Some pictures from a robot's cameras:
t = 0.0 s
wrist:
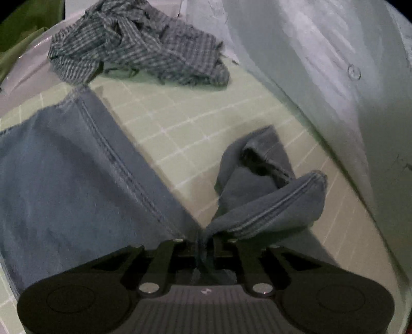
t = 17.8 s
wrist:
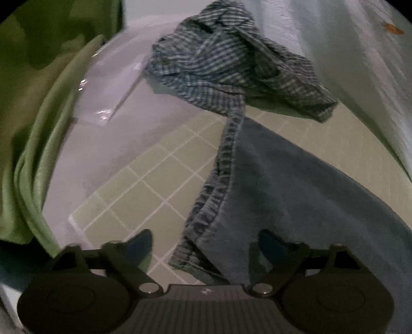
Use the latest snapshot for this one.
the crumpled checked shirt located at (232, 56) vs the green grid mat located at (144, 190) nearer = The green grid mat.
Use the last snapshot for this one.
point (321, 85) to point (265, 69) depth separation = 18.6 centimetres.
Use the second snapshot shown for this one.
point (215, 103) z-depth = 27.0 centimetres.
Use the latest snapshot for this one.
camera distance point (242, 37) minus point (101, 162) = 3.5 centimetres.
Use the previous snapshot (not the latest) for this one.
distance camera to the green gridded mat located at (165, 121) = 25.0 centimetres.
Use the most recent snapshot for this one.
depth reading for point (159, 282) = 15.4 centimetres.
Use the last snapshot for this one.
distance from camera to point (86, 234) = 16.0 centimetres.
